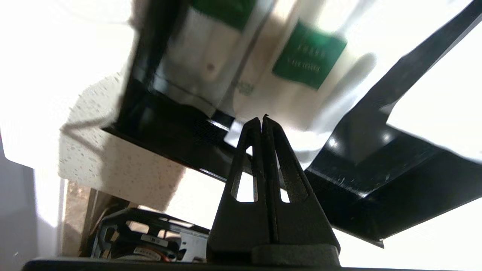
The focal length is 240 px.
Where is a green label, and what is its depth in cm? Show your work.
Pixel: (313, 49)
Endpoints: (296, 81), (322, 33)
Apparent size = √((322 - 296)² + (81 - 33)²) = 55 px
Physical size ≈ 2.7 cm
Distance from the camera = focal length · physical size / apparent size = 240 · 2.7 / 55 = 11.8 cm
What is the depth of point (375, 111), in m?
0.171
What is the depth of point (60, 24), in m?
0.148
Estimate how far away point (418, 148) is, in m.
0.187
